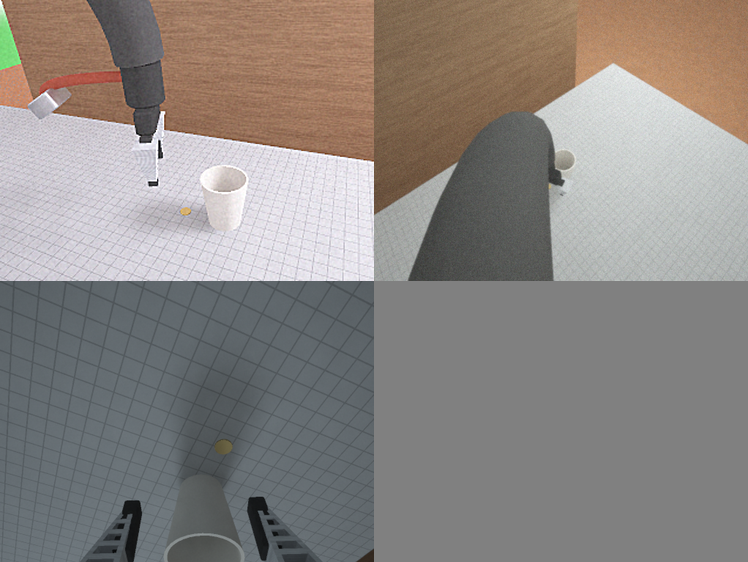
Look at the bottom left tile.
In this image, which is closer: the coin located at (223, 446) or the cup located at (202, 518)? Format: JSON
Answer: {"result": "cup"}
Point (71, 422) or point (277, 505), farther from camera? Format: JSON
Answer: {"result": "point (277, 505)"}
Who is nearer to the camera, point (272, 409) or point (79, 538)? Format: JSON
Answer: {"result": "point (272, 409)"}
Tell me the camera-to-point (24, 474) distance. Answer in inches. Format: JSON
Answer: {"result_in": 10.9}
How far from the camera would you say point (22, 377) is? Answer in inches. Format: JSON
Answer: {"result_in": 8.6}
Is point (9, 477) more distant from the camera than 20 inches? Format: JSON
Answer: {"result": false}
